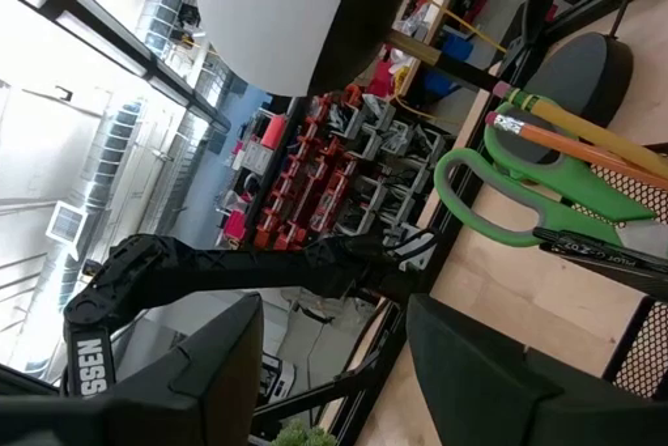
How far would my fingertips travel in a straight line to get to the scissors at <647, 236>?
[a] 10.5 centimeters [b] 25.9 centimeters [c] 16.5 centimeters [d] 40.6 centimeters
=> c
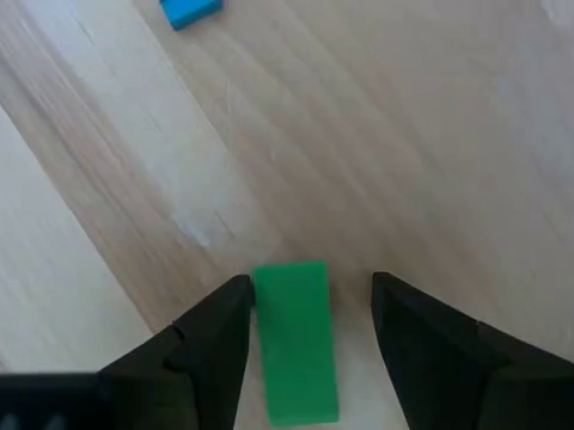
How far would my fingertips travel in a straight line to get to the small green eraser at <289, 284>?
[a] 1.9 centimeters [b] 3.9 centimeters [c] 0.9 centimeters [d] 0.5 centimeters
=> a
